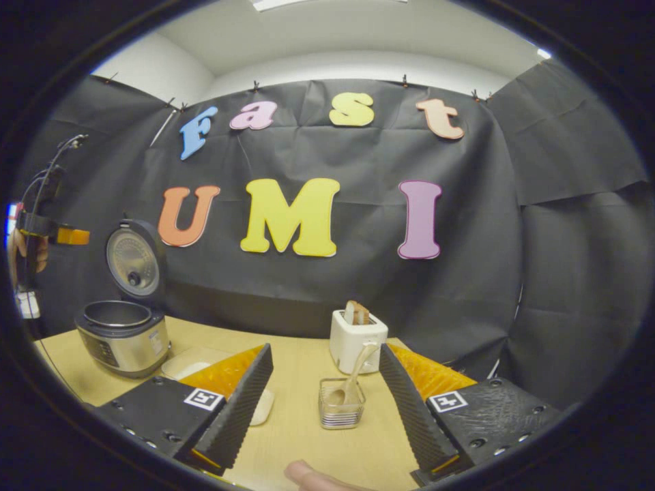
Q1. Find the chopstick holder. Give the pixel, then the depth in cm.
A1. (341, 412), 27 centimetres

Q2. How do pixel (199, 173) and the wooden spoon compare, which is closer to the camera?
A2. Weighing pixel (199, 173) against the wooden spoon for camera distance, the nearer is the wooden spoon.

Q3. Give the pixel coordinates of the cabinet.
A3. I can't spot any cabinet.

